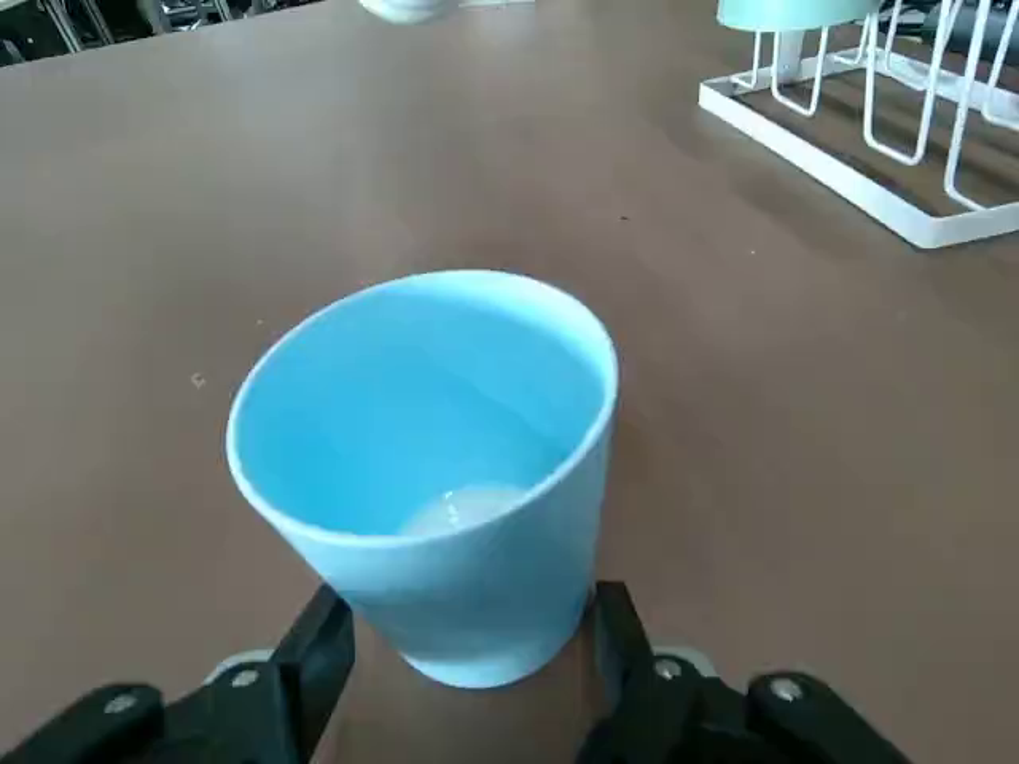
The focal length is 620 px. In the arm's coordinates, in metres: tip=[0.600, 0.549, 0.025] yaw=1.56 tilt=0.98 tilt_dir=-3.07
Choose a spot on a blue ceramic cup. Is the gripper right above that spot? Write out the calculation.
Blue ceramic cup: at (419, 433)
Where the gripper would land: (487, 631)
Gap right in the image ≈ -0.012 m
Gap up in the image ≈ 0.034 m
Image right, in the arm's axes = (cos(yaw), sin(yaw)) = (cos(1.56), sin(1.56)) = (0.011, 1.000)
Image up, in the arm's axes = (-sin(yaw), cos(yaw)) = (-1.000, 0.011)
Move = gap right * image right + gap up * image up = -0.012 * (0.011, 1.000) + 0.034 * (-1.000, 0.011) = (-0.034, -0.012) m
Goal = tip + move = (0.600, 0.549) + (-0.034, -0.012) = (0.566, 0.537) m
Distance to move = sqrt((-0.034)^2 + (-0.012)^2) = 0.036 m
Lined up (within 0.02 m)? 0.036 >= 0.02, so no
